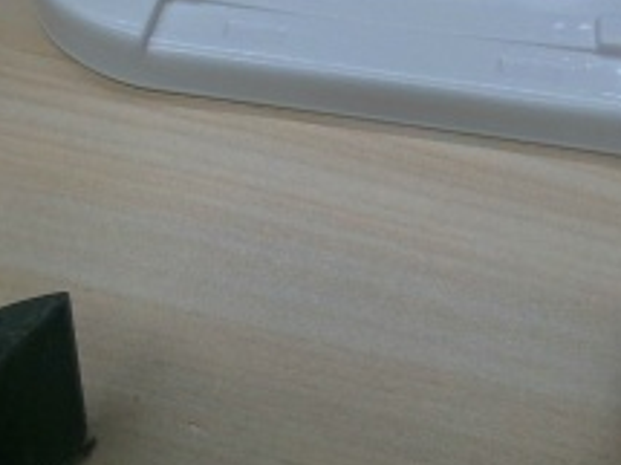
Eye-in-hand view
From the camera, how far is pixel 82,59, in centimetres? 13.4 cm
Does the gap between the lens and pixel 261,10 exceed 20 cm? No
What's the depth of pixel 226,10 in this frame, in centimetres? 12.9 cm
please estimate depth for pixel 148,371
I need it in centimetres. 10.1 cm
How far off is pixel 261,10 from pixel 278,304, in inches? 2.4 in
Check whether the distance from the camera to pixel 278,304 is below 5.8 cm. No
